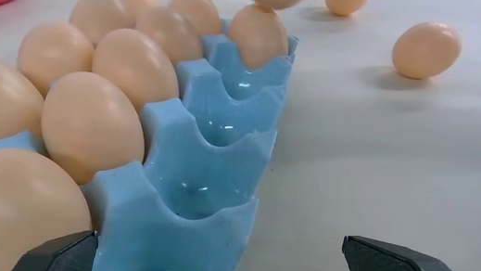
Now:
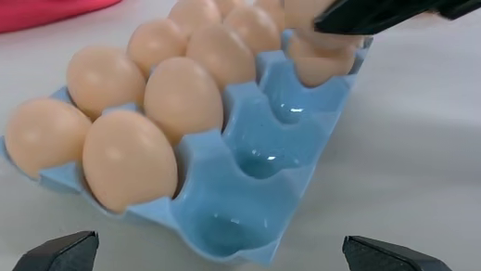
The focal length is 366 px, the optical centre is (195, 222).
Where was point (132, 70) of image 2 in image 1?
[24, 86]
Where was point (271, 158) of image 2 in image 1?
[204, 188]
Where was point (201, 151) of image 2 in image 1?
[119, 193]
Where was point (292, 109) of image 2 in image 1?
[223, 127]
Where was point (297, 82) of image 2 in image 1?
[224, 94]
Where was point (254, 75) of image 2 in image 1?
[176, 91]
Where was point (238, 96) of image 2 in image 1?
[160, 116]
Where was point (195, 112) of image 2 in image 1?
[108, 141]
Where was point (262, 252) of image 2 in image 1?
out of view
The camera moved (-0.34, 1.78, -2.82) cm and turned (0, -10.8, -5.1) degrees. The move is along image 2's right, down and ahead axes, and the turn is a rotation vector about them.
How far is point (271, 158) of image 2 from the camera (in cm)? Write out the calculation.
Match in image 1: (204, 188)
Lens distortion: small
With the camera's turn undone = (204, 188) rotated by (0, 10.8, 5.1) degrees = (277, 191)
Shift in y = 191 - 158 = 33 px
Pixels from centre = 191 - 222 = -31 px
Depth = (focal length * move down - pixels from centre * move ahead) / shift = (366 * 1.78 - (-31) * (-2.82)) / 33 = (651.48 - 87.42) / 33 = 564.06 / 33 = 17.1 cm
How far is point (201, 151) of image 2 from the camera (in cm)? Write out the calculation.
Match in image 1: (119, 193)
Lens distortion: small
With the camera's turn undone = (119, 193) rotated by (0, 10.8, 5.1) degrees = (192, 190)
Shift in y = 190 - 151 = 39 px
Pixels from centre = 190 - 222 = -32 px
Depth = (focal length * move down - pixels from centre * move ahead) / shift = (366 * 1.78 - (-32) * (-2.82)) / 39 = (651.48 - 90.24) / 39 = 561.24 / 39 = 14.4 cm
